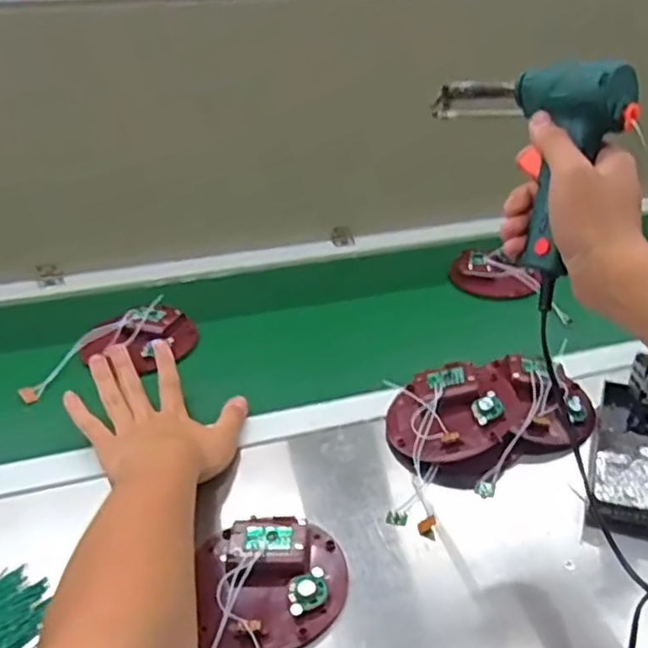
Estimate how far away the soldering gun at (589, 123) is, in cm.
48.8
